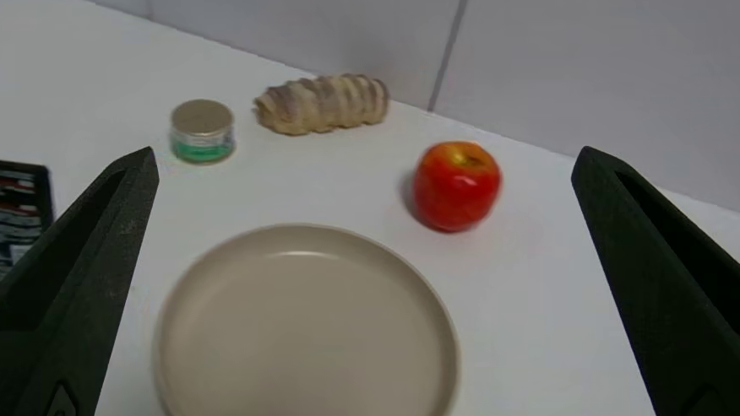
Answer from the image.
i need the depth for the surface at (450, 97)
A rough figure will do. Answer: It's about 67 centimetres away.
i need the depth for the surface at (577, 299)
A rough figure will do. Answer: It's about 51 centimetres away.
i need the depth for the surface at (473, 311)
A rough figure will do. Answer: It's about 47 centimetres away.
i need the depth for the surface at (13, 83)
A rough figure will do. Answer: It's about 58 centimetres away.
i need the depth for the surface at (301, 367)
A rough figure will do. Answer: It's about 40 centimetres away.
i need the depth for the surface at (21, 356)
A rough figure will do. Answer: It's about 7 centimetres away.
